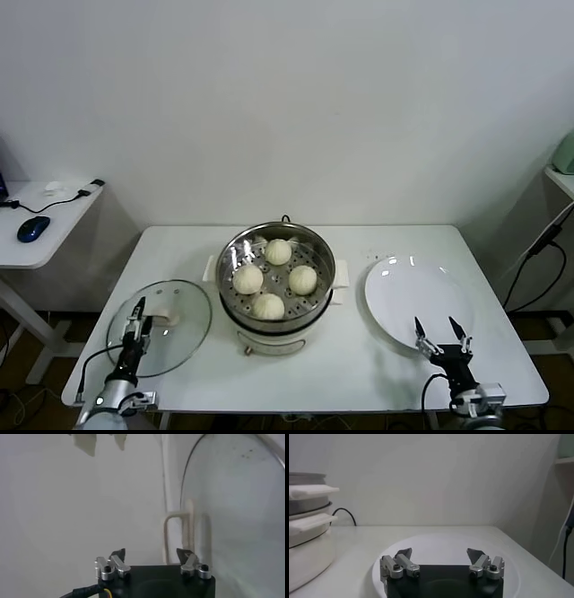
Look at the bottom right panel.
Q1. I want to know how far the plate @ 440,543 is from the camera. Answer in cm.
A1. The camera is 44.6 cm from the plate @ 440,543.

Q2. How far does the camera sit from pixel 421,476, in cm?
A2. I'd say 60.5 cm.

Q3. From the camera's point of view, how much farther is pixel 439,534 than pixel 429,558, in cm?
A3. Around 8.4 cm deeper.

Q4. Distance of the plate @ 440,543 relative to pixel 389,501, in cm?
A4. They're about 31.9 cm apart.

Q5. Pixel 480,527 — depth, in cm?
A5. Depth: 64.5 cm.

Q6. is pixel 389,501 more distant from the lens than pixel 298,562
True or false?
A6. true

